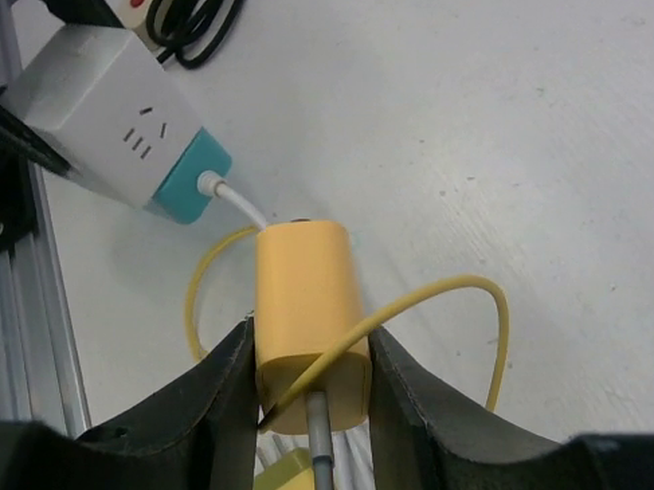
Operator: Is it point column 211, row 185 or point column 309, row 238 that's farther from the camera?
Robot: That would be point column 211, row 185.
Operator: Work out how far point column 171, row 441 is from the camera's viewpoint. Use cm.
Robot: I'd say 6.6 cm.
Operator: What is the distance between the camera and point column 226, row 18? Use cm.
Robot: The camera is 46.2 cm from point column 226, row 18.
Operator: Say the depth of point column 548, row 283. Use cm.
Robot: 28.5 cm, roughly.
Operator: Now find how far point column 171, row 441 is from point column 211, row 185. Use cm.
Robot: I'd say 22.7 cm.
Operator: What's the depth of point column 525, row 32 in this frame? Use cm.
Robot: Maybe 35.1 cm.
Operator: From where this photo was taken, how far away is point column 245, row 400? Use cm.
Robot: About 11.1 cm.
